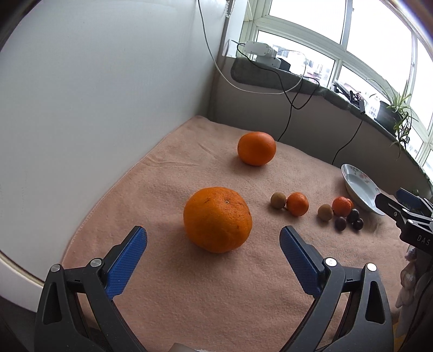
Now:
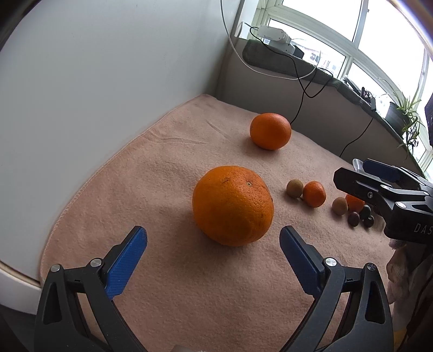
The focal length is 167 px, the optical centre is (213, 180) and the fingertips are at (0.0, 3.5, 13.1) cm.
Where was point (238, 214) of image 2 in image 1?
[217, 227]
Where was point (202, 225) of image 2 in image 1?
[191, 236]
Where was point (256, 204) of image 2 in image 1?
[232, 218]
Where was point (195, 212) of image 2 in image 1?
[186, 226]
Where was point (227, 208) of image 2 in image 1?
[208, 222]
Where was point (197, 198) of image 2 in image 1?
[186, 215]
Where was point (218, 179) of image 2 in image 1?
[201, 199]
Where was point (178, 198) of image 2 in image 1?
[173, 215]
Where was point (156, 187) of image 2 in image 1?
[155, 206]
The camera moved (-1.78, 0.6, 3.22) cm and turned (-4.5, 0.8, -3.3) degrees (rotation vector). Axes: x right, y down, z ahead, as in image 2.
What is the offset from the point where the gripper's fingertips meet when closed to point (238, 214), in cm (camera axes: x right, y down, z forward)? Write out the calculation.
Match in image 1: (217, 227)
Lens distortion: small
Without the rotation = (217, 227) rotated by (4.5, -0.8, 3.3) degrees = (212, 213)
Shift in x = 212 − 238 = -26 px
Pixels from centre = 212 − 213 = -1 px
Depth = (focal length × move right − pixels from centre × move ahead) / shift = (167 × (-1.78) − (-1) × 3.22) / (-26) = (-297.26 − (-3.22)) / (-26) = -294.04 / (-26) = 11.3 cm
Right of the camera = (x − centre x) × depth / focal length = (238 − 213) × 11.3 / 167 = 1.7 cm
Down from the camera = (y − centre y) × depth / focal length = (214 − 180) × 11.3 / 167 = 2.3 cm
From the fingertips = (right, down, depth) − fingertips = (1.7, 2.3, 11.3) − (0.0, 3.5, 13.1) = (1.7, -1.2, -1.8) cm
Is that point where the fingertips would close? maybe
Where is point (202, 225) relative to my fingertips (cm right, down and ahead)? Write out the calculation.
Match in image 1: (191, 236)
Lens distortion: small
Without the rotation = (191, 236) rotated by (4.5, -0.8, 3.3) degrees = (186, 220)
Shift in x = 186 − 202 = -16 px
Pixels from centre = 186 − 213 = -27 px
Depth = (focal length × move right − pixels from centre × move ahead) / shift = (167 × (-1.78) − (-27) × 3.22) / (-16) = (-297.26 − (-86.94)) / (-16) = -210.32 / (-16) = 13.1 cm
Right of the camera = (x − centre x) × depth / focal length = (202 − 213) × 13.1 / 167 = -0.9 cm
Down from the camera = (y − centre y) × depth / focal length = (225 − 180) × 13.1 / 167 = 3.5 cm
From the fingertips = (right, down, depth) − fingertips = (-0.9, 3.5, 13.1) − (0.0, 3.5, 13.1) = (-0.9, 0.0, 0.0) cm
Is that point where the fingertips would close? yes
